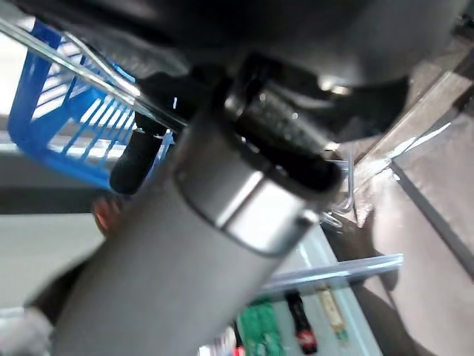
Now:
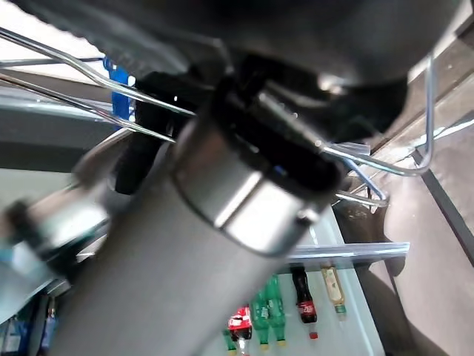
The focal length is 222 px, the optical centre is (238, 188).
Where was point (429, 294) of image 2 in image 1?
[428, 306]
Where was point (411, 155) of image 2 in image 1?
[388, 166]
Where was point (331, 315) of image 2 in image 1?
[332, 342]
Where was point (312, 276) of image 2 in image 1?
[308, 301]
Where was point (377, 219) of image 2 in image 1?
[365, 233]
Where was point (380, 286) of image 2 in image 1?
[377, 303]
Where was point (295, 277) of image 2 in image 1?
[290, 304]
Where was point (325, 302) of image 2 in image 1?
[325, 328]
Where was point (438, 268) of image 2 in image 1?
[433, 277]
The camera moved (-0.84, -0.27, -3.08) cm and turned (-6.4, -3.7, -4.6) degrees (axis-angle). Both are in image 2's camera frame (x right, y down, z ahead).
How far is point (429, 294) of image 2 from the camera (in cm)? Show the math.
In image 1: (428, 306)
Lens distortion: small
Corrected for the turn = (428, 306) rotated by (6.4, 3.7, 4.6) degrees = (433, 297)
Shift in x = 433 - 429 = 4 px, too small to triangulate
Depth by eye ≈ 88.4 cm
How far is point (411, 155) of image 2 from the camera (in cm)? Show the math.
In image 1: (388, 166)
Lens distortion: small
Corrected for the turn = (388, 166) rotated by (6.4, 3.7, 4.6) degrees = (415, 152)
Shift in x = 415 - 411 = 4 px, too small to triangulate
Depth by eye ≈ 93.4 cm
